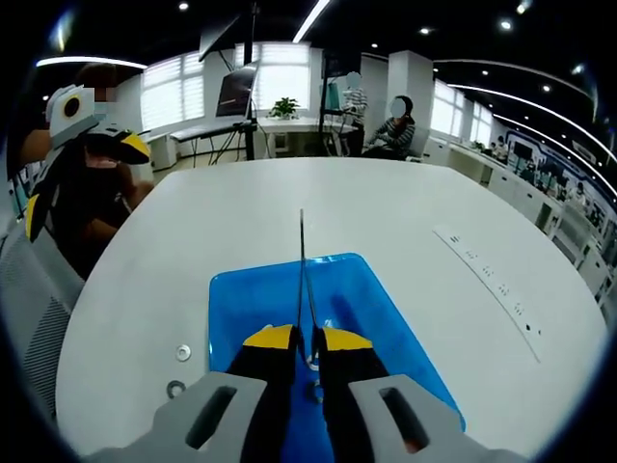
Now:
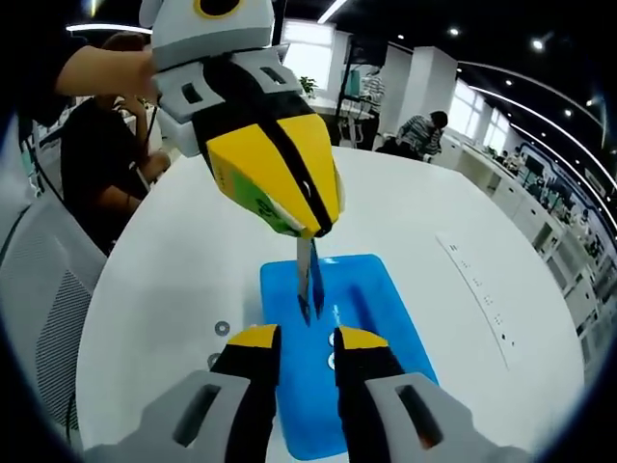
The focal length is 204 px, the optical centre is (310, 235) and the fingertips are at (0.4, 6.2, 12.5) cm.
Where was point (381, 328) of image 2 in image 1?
[366, 328]
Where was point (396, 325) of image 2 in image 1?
[386, 324]
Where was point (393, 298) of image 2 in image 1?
[381, 297]
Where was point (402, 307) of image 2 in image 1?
[392, 306]
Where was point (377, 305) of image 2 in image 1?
[363, 307]
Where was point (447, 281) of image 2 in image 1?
[453, 274]
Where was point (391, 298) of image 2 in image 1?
[379, 296]
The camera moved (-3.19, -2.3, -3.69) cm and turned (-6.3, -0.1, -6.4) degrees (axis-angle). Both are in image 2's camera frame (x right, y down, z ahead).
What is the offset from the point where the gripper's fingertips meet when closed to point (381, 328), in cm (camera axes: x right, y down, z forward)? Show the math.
Match in image 1: (366, 328)
Lens distortion: too large to triangulate
Estimated depth ~ 18.6 cm
Right of the camera ~ 7.4 cm
Down from the camera ~ 9.6 cm
Offset = (right, down, depth) - fingertips = (7.4, 9.6, 18.6) - (0.4, 6.2, 12.5) = (7.0, 3.4, 6.1) cm
Between the fingers? no
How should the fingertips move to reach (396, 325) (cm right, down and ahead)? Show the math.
Match in image 1: (386, 324)
Lens distortion: too large to triangulate
Estimated depth ~ 16.6 cm
Right of the camera ~ 8.1 cm
Down from the camera ~ 8.5 cm
Offset = (right, down, depth) - fingertips = (8.1, 8.5, 16.6) - (0.4, 6.2, 12.5) = (7.7, 2.3, 4.1) cm
Between the fingers? no
